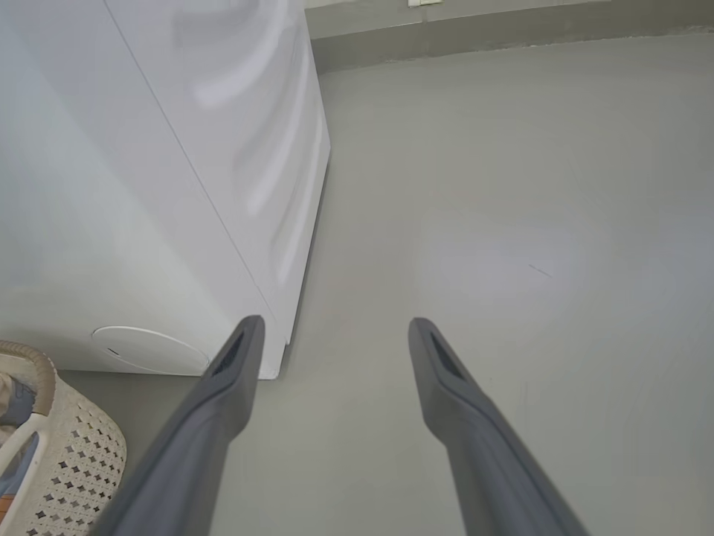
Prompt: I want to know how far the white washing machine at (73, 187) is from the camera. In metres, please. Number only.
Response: 0.165

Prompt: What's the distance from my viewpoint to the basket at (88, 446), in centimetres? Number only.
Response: 28.1

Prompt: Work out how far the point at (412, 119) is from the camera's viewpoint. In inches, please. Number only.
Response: 25.6

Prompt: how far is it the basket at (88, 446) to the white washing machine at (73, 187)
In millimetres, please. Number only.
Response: 236

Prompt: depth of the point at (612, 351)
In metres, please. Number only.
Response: 0.349

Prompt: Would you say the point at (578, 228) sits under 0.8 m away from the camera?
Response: yes

